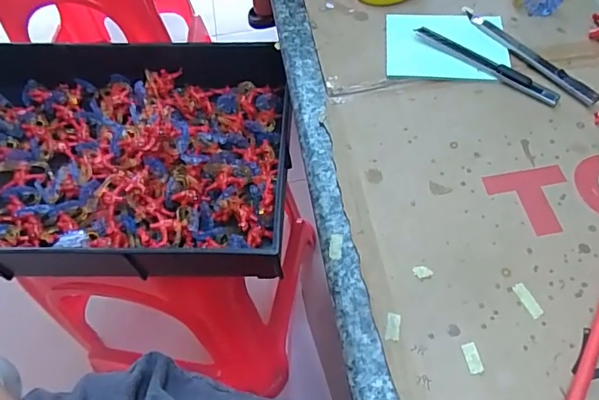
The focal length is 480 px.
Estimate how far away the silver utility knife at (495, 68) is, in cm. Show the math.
Edge pixels: (417, 28), (558, 102)
Actual size across the view ~ 12.7 cm
Size in the image = sqrt((558 - 417)**2 + (102 - 28)**2) = 159 px
Depth = focal length * actual size / size in the image = 480 * 12.7 / 159 = 38.3 cm
